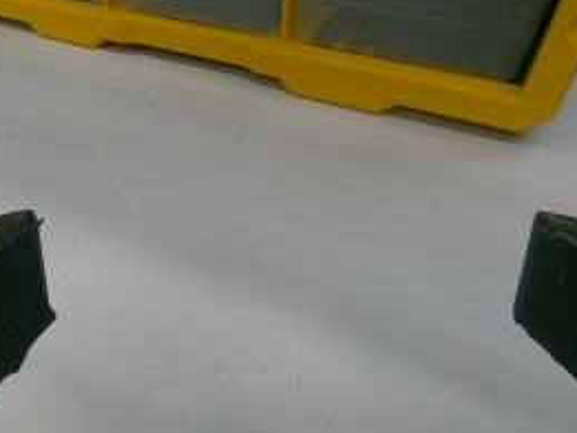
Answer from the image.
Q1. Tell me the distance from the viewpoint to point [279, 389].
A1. Around 147 millimeters.

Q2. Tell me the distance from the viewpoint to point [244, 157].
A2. Around 231 millimeters.

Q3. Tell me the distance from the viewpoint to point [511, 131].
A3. Around 257 millimeters.

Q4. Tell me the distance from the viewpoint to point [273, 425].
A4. Around 139 millimeters.

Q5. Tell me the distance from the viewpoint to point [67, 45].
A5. Around 311 millimeters.

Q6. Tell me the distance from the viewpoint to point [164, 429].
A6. Around 135 millimeters.

